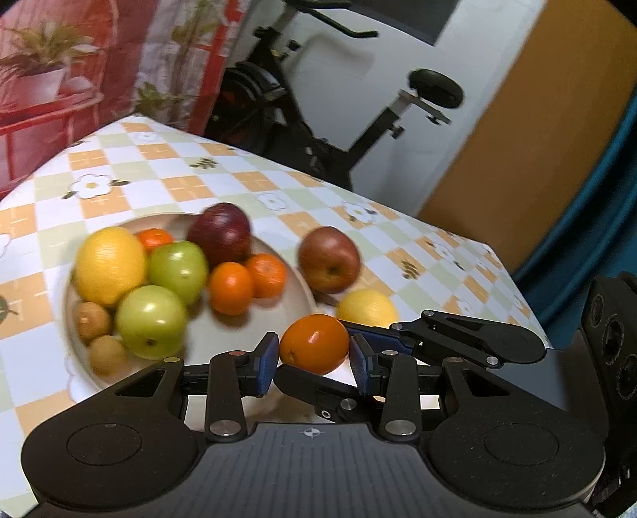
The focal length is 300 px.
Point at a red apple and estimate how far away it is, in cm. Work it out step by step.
Location: (329, 258)
Edge pixels: (302, 275), (355, 245)
Apparent size = √((355 - 302)² + (275 - 245)²) = 61 px
Actual size ≈ 5.6 cm
Distance = focal length × actual size / apparent size = 300 × 5.6 / 61 = 27.5 cm
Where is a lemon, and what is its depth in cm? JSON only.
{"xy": [366, 308], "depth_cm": 23.6}
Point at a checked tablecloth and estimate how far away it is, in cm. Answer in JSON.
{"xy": [167, 187], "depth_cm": 32.1}
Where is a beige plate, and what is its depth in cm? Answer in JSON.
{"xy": [278, 319], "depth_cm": 24.5}
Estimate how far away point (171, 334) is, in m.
0.162
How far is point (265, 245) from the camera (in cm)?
27.5
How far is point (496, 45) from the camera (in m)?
0.789
